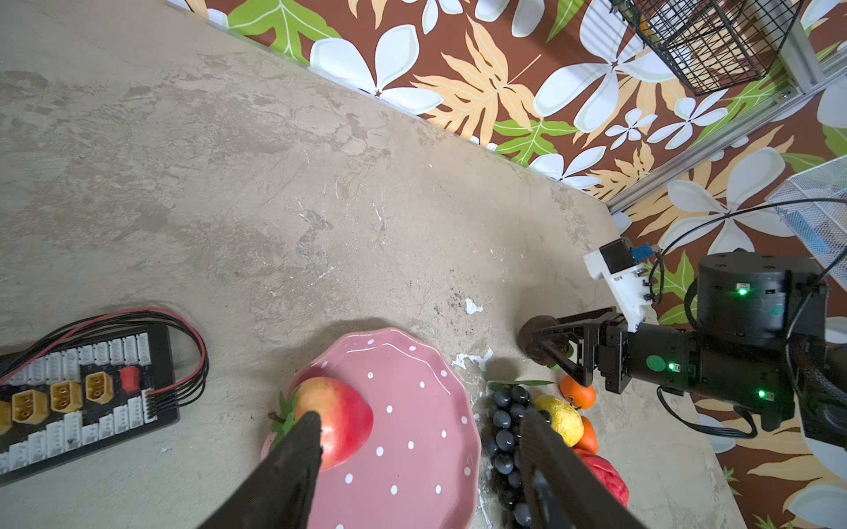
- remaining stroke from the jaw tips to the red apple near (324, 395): 0.09 metres
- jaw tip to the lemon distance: 0.32 metres
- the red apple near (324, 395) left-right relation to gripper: Left
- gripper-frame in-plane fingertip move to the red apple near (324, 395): Left 0.07 metres, down 0.09 metres
